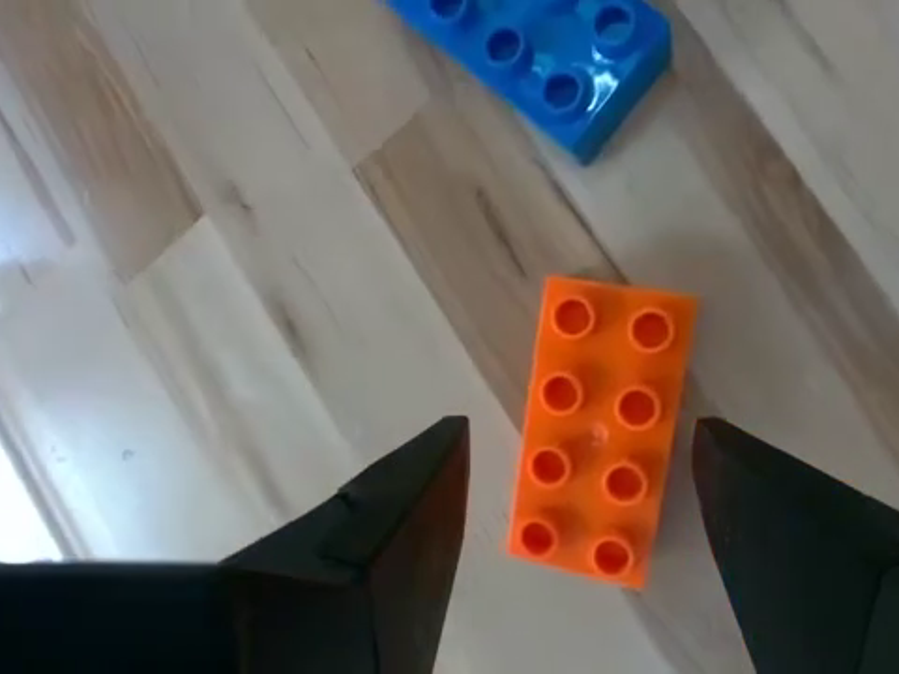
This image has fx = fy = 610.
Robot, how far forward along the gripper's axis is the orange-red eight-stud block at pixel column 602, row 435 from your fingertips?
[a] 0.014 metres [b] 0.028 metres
[a] 0.014 metres
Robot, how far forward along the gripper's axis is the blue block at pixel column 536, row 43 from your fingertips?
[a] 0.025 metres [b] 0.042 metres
[b] 0.042 metres
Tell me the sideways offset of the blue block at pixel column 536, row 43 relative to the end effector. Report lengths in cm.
left 1.0 centimetres
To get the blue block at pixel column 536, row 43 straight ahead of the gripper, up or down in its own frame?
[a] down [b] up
[b] up
